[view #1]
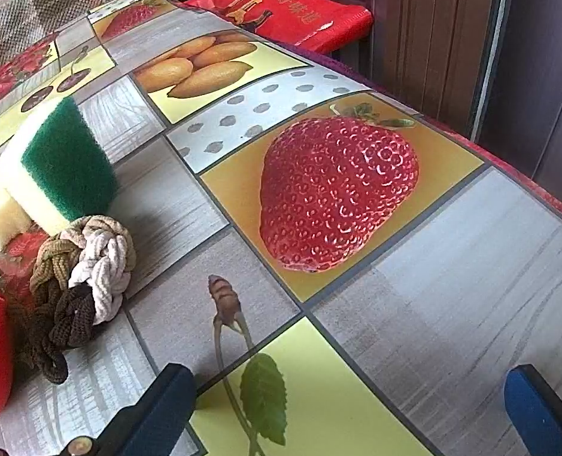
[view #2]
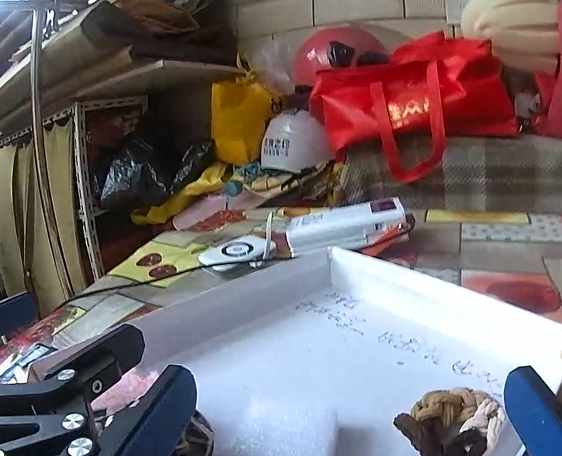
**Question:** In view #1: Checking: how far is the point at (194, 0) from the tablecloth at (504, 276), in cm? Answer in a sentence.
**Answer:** From the point at (194, 0) to the tablecloth at (504, 276) it is 72.7 centimeters.

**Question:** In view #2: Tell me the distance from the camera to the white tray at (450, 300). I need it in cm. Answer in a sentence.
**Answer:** The distance between the lens and the white tray at (450, 300) is 25.4 centimeters.

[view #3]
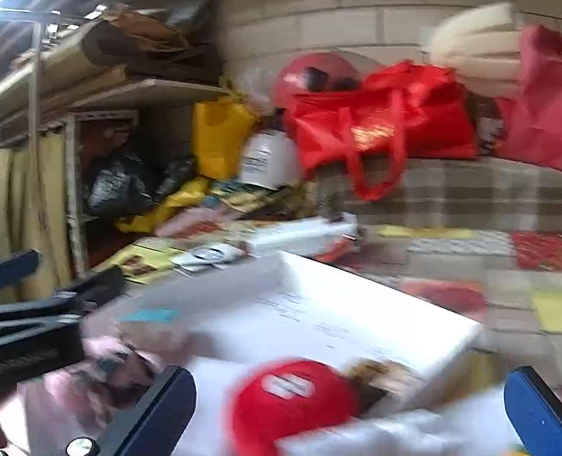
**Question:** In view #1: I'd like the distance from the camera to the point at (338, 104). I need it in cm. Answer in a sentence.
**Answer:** The point at (338, 104) sits 18.2 centimeters from the camera.

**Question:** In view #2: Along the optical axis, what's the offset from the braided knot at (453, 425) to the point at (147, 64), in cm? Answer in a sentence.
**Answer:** Along the optical axis, the point at (147, 64) is offset behind the braided knot at (453, 425) by 60.0 centimeters.

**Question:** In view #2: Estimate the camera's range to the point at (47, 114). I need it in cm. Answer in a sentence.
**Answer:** The camera sees the point at (47, 114) at a depth of 97.2 centimeters.

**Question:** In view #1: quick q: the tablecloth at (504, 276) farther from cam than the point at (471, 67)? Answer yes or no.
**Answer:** No

